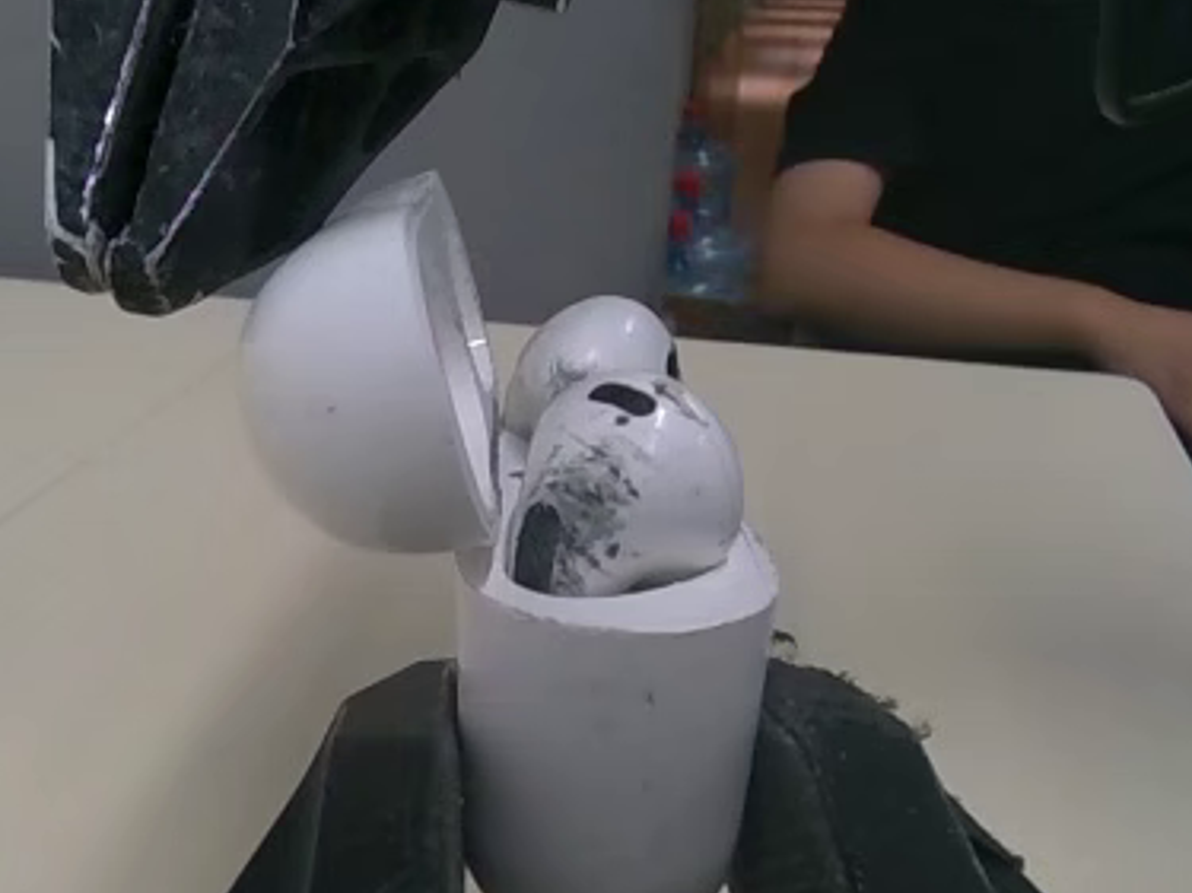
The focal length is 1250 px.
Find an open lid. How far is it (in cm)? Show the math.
Location: (367, 376)
Edge pixels: (332, 222), (403, 552)
Apparent size = sqrt((403 - 332)^2 + (552 - 222)^2) = 338 px
Physical size ≈ 2.0 cm
Depth = focal length * physical size / apparent size = 1250 * 2.0 / 338 = 7.4 cm
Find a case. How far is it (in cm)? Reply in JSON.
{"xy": [611, 761], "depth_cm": 7.5}
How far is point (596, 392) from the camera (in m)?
0.079
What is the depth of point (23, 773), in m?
0.287
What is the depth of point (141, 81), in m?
0.078
